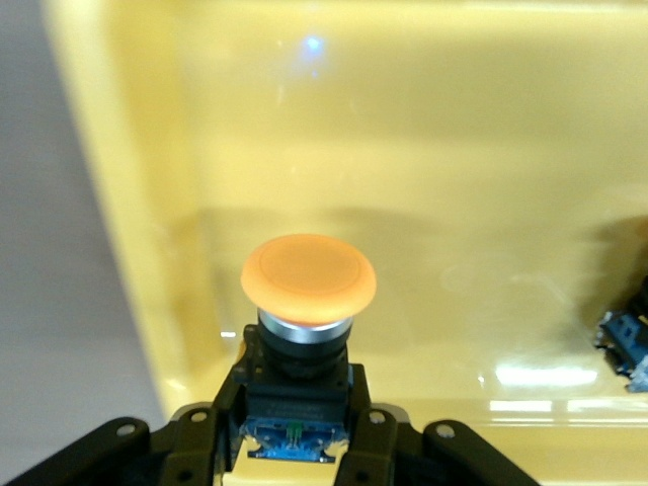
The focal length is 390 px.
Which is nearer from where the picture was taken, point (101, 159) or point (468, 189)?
point (101, 159)

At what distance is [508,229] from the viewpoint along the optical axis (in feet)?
0.564

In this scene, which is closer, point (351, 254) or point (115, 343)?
point (351, 254)

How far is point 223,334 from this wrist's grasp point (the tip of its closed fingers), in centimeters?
5.8

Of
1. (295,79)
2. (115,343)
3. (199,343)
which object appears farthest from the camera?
(115,343)

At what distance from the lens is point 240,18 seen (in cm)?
13.1

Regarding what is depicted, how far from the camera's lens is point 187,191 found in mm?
156

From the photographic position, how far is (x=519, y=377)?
0.716 ft

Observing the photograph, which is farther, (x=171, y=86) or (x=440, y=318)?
(x=440, y=318)

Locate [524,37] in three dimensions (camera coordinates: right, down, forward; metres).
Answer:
(0.069, -0.072, 0.135)

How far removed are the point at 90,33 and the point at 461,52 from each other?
11.7 centimetres

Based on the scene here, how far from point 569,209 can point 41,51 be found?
0.214 metres

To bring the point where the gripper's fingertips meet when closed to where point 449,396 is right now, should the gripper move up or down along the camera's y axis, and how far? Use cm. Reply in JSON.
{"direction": "down", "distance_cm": 2.8}

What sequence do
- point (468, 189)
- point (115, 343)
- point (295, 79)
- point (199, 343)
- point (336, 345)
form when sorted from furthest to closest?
point (115, 343) → point (199, 343) → point (468, 189) → point (295, 79) → point (336, 345)

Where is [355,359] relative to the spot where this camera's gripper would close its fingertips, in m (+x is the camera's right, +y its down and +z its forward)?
(0.027, 0.003, 0.048)

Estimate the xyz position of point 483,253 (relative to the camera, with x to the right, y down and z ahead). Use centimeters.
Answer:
(7.1, 0.4, 17.8)

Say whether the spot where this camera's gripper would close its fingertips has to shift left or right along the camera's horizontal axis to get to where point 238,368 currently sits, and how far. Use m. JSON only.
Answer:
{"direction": "left", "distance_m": 0.018}

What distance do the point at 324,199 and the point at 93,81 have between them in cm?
9.0

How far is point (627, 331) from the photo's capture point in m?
0.181

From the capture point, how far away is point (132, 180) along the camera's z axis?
5.12 inches

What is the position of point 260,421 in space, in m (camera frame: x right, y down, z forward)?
(-0.022, 0.058, 0.128)

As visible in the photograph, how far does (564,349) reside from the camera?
20.8cm

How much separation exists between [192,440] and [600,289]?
0.626 feet

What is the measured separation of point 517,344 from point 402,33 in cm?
16.3

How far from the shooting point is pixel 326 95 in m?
0.144

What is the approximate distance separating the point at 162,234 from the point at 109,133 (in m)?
0.040

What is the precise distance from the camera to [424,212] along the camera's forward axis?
0.551 feet
